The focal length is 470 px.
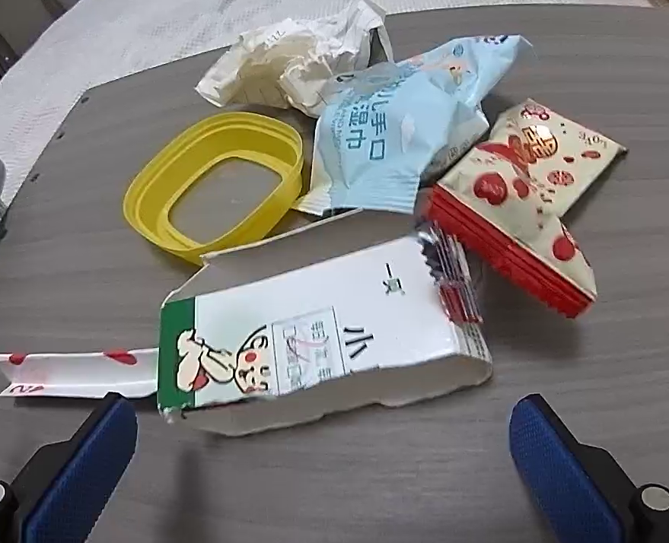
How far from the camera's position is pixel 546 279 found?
10.0cm

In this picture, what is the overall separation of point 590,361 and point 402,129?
87 mm

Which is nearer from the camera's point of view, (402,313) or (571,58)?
(402,313)

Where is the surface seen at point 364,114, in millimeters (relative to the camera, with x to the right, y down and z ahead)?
(10, -51, 145)

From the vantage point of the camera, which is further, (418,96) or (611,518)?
(418,96)

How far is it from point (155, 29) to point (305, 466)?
721 millimetres

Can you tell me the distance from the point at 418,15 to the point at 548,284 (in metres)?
0.222

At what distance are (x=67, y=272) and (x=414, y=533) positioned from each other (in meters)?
0.185

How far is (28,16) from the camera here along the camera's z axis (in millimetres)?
1068

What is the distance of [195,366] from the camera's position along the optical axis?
119mm

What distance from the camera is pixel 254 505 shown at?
0.119m

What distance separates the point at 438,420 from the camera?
0.122 m

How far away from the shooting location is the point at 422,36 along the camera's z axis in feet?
0.775

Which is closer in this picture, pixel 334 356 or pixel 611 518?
pixel 611 518

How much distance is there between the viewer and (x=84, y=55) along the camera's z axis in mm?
661

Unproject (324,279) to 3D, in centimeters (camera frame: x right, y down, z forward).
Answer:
(-0.3, 0.2, 12.5)

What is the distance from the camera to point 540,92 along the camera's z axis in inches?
7.40

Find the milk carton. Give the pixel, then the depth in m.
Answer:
(324, 337), 0.116 m
